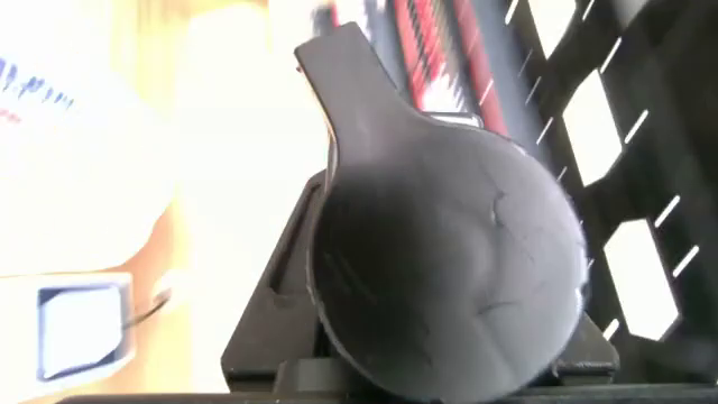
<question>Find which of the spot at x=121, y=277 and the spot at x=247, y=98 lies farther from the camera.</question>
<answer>The spot at x=247, y=98.</answer>
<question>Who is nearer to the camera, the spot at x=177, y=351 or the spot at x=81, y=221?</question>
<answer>The spot at x=81, y=221.</answer>
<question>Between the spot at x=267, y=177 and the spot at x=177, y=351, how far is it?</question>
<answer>31.0cm.</answer>
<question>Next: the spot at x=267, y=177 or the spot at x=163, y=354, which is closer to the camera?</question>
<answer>The spot at x=163, y=354.</answer>
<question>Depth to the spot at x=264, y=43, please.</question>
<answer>73.7cm.</answer>
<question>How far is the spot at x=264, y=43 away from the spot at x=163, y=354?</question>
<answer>58.7cm.</answer>
